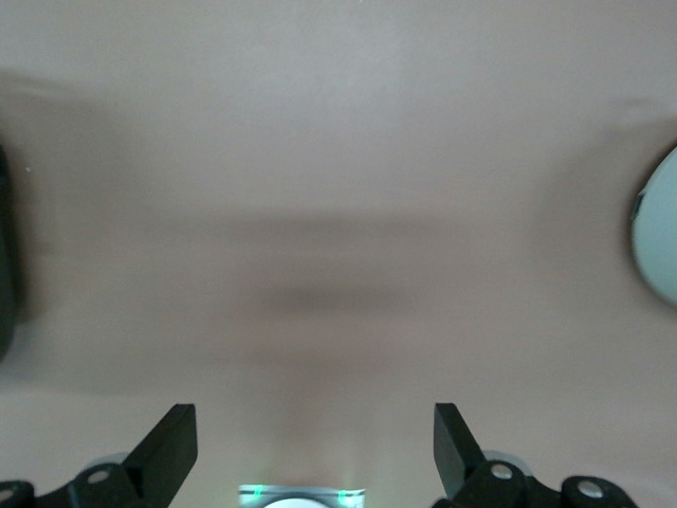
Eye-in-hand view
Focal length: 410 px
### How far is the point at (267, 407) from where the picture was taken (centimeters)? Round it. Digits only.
59

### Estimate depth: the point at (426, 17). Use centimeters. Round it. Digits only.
44

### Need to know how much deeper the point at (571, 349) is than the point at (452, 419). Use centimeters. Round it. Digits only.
43

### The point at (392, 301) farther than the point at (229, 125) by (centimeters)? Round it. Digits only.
7

